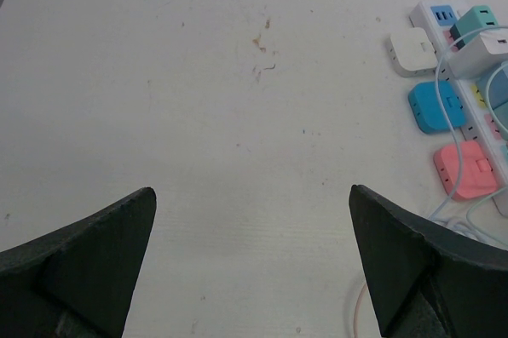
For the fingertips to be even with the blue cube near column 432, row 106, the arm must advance 8.4 inches.
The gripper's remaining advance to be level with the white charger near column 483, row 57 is 9.3 inches.
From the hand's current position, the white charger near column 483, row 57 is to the right.
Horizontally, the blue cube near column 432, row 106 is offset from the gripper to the right.
